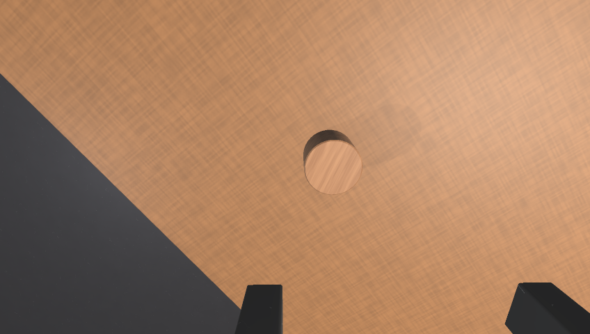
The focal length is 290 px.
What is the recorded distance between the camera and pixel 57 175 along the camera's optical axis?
1047 mm

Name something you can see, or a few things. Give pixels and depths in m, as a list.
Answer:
- cylinder [331,163]: 0.245 m

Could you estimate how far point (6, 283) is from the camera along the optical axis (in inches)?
47.54

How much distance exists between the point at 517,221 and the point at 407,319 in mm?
167

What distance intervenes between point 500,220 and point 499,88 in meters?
0.139

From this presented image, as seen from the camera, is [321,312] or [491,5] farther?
[321,312]

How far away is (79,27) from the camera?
0.250m

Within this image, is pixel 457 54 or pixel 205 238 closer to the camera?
pixel 457 54

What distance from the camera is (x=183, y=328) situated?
4.196ft

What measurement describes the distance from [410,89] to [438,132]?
51 mm

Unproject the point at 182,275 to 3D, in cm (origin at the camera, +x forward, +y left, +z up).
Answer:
(118.5, 45.7, -44.0)

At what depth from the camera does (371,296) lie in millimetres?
342

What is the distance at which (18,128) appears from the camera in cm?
99.1

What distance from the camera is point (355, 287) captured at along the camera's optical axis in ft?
1.108

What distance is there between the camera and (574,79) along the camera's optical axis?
10.24 inches

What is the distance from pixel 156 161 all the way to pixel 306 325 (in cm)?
26.0

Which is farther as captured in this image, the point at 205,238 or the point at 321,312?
the point at 321,312

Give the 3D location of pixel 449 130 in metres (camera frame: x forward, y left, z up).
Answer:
(0.276, -0.147, 0.035)
